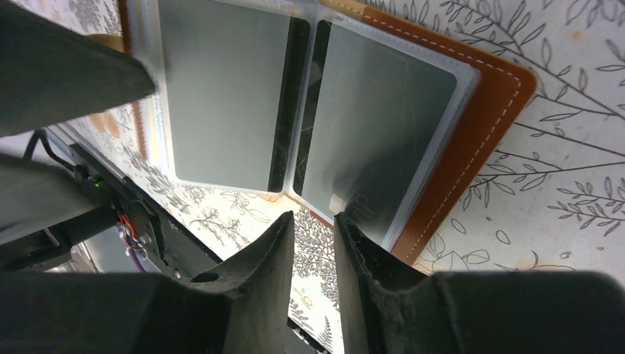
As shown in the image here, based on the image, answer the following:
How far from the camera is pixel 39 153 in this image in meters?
0.39

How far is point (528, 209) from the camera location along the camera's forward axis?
0.347 feet

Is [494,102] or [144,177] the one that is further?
[144,177]

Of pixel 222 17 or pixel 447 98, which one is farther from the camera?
pixel 222 17

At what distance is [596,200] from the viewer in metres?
0.09

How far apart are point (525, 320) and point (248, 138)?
0.13 m

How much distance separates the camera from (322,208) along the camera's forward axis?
0.16 meters

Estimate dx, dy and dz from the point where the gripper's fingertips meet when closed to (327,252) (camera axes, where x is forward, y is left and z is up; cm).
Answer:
(3.4, -0.8, -2.3)

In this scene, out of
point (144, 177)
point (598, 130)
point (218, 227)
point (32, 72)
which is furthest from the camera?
point (144, 177)

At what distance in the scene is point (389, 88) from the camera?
108mm

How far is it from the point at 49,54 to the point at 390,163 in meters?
0.12

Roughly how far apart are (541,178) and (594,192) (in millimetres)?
13

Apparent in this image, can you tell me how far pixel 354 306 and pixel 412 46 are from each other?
3.09 inches

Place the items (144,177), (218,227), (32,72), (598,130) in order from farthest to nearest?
(144,177) > (218,227) > (32,72) > (598,130)

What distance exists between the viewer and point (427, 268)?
143mm

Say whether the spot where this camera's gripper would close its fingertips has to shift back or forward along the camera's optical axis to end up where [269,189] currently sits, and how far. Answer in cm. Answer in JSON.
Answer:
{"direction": "forward", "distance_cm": 1.9}

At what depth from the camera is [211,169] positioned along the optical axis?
0.16 meters

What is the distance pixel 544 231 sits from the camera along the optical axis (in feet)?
0.34

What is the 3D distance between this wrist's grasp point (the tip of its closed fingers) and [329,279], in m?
0.06

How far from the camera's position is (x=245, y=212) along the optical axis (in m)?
0.22

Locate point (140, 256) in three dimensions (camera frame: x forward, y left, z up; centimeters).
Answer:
(43.5, 24.1, -10.4)

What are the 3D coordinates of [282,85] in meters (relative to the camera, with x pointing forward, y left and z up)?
(0.132, 0.014, 0.039)

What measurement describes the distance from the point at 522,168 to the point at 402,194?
1.58 inches

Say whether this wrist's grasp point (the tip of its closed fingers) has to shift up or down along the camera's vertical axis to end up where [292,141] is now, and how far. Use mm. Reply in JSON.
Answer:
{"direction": "up", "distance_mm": 36}

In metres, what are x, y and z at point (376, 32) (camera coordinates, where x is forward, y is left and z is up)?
(0.104, -0.020, 0.049)

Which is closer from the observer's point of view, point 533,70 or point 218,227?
point 533,70

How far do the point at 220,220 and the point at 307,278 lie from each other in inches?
3.51
